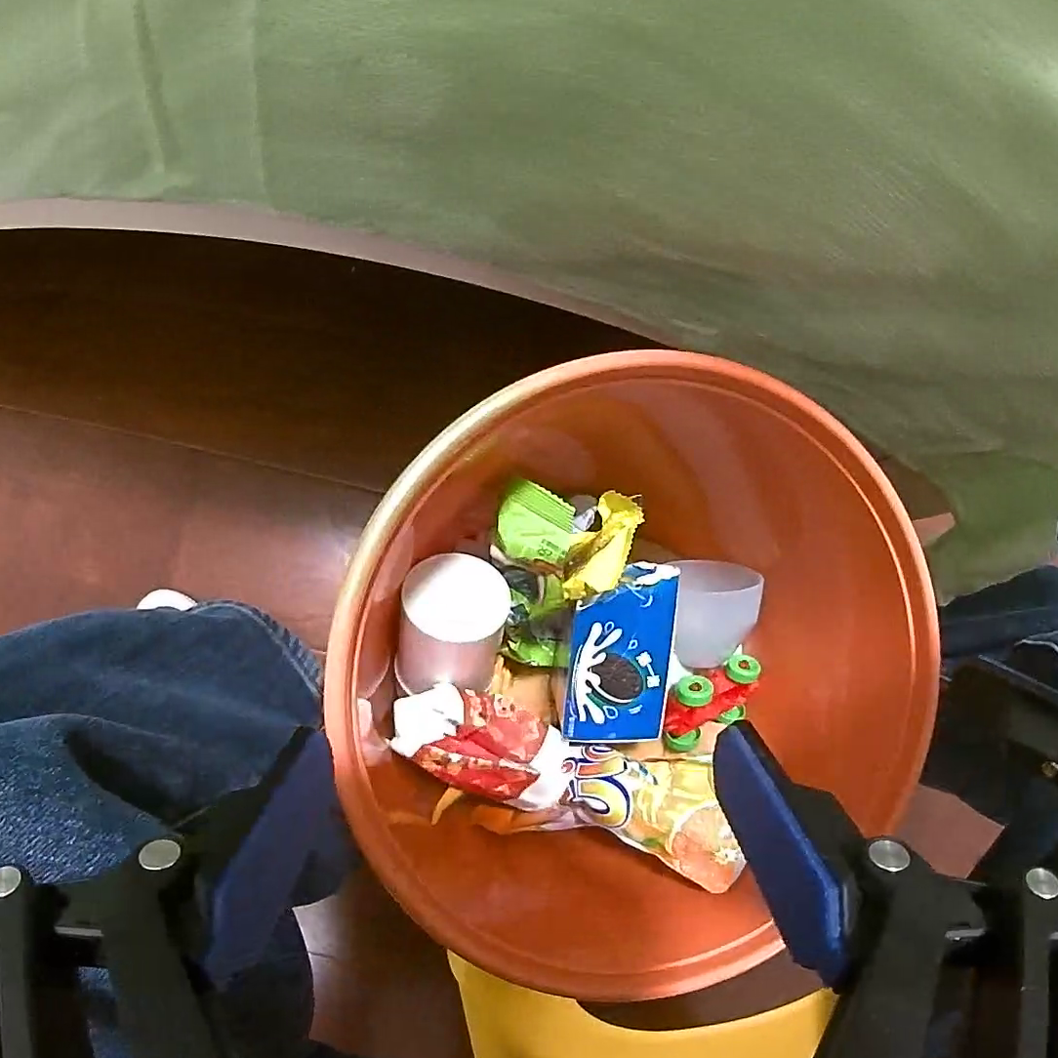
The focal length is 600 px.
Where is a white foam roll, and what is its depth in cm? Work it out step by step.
Pixel: (454, 593)
Edge pixels: (449, 682), (459, 553)
Apparent size = sqrt((459 - 449)**2 + (682 - 553)**2) = 129 px
True size ~ 5.2 cm
Depth = focal length * true size / apparent size = 600 * 5.2 / 129 = 24.2 cm
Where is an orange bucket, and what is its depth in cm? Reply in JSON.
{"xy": [742, 469], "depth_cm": 25.6}
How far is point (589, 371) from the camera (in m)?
0.184
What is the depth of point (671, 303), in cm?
20.8
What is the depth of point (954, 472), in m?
0.254
